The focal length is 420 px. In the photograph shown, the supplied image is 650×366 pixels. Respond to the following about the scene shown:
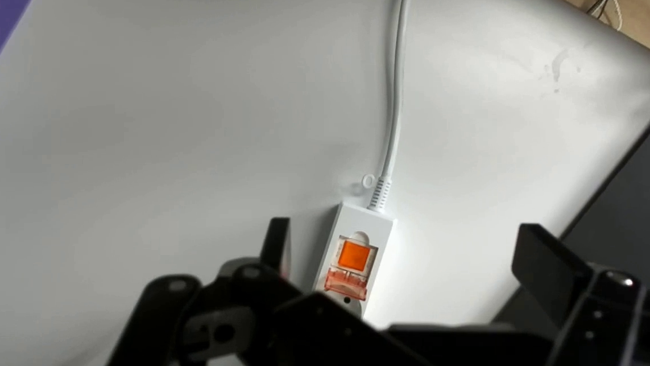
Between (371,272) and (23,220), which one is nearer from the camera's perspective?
(371,272)

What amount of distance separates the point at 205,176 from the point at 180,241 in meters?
0.063

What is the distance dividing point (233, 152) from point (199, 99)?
0.188 ft

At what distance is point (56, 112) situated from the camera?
0.388 metres

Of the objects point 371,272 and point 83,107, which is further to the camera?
point 83,107

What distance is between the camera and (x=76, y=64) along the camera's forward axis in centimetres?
38.8

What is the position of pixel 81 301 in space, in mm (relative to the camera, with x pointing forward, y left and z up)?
(383, 224, -109)

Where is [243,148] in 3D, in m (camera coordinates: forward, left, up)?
(0.378, 0.074, 0.031)

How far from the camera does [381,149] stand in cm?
37.2

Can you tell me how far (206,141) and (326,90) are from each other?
11.8 cm

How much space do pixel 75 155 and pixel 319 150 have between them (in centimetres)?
22.6

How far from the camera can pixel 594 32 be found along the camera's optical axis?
1.199 ft

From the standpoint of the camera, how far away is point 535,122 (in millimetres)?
367

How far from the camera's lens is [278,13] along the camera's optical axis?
0.380 m

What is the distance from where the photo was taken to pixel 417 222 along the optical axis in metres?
0.369

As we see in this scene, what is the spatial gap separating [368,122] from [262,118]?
9.6 centimetres

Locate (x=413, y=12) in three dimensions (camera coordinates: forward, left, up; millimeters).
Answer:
(374, -78, 152)

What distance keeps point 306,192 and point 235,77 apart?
0.122 metres

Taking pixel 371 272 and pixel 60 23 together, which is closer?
pixel 371 272

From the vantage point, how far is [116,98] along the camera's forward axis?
386mm

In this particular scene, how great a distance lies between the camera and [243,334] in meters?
0.116
